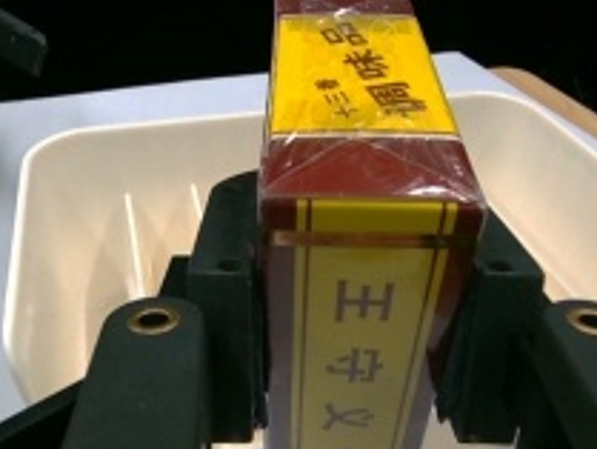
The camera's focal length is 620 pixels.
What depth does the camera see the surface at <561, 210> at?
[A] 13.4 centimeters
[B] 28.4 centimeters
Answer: [B]
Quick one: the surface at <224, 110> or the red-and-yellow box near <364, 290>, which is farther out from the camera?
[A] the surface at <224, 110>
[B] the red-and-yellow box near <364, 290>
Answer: [A]
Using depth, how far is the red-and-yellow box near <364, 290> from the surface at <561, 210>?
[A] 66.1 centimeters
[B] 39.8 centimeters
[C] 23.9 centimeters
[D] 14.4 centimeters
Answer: [C]
